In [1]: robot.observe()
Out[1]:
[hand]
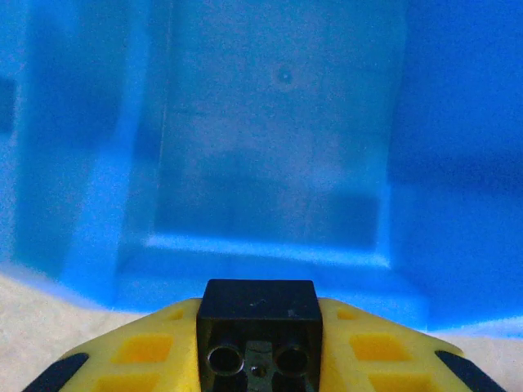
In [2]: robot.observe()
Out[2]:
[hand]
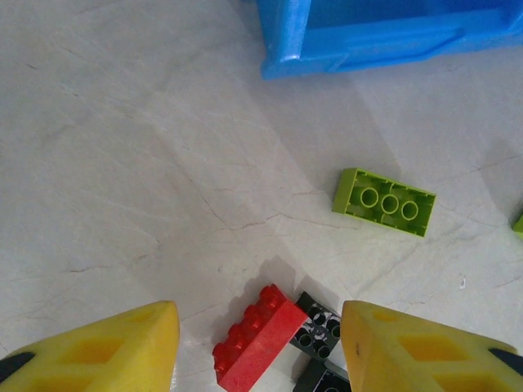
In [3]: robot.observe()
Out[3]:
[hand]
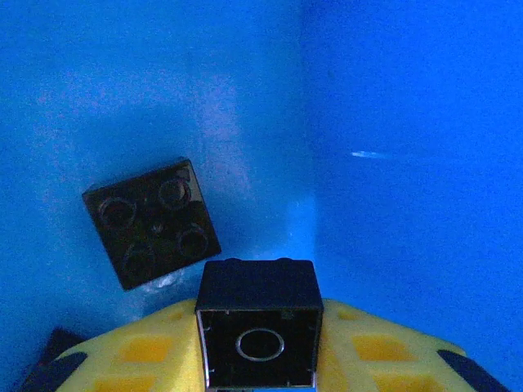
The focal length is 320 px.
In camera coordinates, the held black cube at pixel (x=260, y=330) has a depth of 8.1 centimetres.
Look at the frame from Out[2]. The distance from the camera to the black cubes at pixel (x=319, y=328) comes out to 21.1 centimetres.
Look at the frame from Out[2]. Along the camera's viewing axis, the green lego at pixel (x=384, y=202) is 22.2 centimetres out.
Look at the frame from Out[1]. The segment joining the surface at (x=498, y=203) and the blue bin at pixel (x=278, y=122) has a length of 10.7 centimetres.
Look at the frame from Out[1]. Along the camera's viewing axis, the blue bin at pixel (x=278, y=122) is 17.5 centimetres out.
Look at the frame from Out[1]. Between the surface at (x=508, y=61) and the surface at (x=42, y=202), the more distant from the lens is the surface at (x=508, y=61).
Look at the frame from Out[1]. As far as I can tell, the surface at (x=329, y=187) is 17.9 centimetres from the camera.
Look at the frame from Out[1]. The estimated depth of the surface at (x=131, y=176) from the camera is 13.2 centimetres.
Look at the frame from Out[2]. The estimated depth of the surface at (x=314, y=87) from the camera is 22.0 centimetres.
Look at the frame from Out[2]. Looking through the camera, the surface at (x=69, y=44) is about 18.8 centimetres away.
